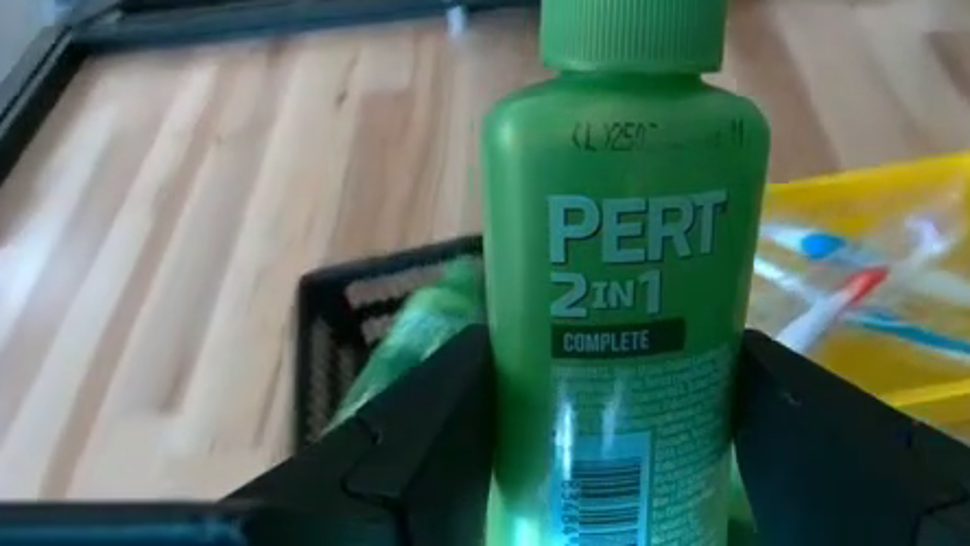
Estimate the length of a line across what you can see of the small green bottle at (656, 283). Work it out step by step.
Actual span ≈ 3.4 cm
Endpoints: (488, 283), (750, 283)
Span in pixels = 750 − 488 = 262 px
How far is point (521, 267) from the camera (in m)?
0.086
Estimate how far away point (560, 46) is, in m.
0.085
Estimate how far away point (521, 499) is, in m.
0.094
